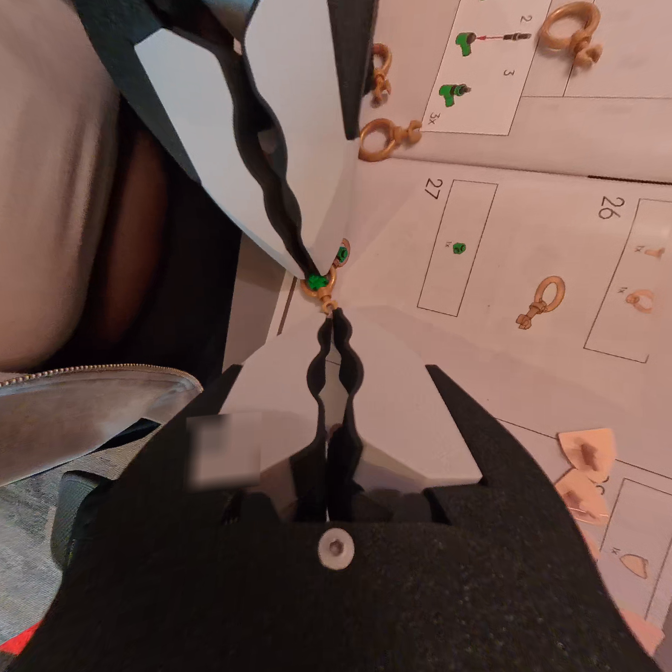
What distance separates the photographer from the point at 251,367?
93 millimetres

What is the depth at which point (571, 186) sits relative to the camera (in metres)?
0.116

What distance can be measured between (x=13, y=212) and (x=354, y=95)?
0.553 feet

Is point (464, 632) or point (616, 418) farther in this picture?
point (616, 418)

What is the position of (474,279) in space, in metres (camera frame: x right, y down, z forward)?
(0.057, -0.024, 0.126)

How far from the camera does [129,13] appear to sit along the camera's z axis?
0.302ft

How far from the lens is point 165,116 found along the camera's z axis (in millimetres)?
107

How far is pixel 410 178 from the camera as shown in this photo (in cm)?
13.7

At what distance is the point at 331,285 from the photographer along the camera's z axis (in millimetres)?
143

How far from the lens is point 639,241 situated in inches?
4.22

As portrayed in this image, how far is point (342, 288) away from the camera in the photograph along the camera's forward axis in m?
0.145

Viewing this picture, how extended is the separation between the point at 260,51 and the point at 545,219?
0.374 ft

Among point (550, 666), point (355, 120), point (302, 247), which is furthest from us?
point (302, 247)

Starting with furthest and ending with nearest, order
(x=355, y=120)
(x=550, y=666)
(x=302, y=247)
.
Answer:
(x=302, y=247), (x=355, y=120), (x=550, y=666)

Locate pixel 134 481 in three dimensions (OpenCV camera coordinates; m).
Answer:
(-0.042, 0.030, 0.063)

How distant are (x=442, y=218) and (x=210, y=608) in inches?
5.55

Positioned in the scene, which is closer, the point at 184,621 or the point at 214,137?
the point at 184,621

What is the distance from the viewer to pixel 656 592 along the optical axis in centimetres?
10.1

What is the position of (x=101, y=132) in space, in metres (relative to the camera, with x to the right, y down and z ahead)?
(-0.136, -0.119, 0.179)

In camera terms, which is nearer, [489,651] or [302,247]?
[489,651]

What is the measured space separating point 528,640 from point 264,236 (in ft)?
0.431

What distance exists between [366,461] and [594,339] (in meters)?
0.102

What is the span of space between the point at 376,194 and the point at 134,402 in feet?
0.788
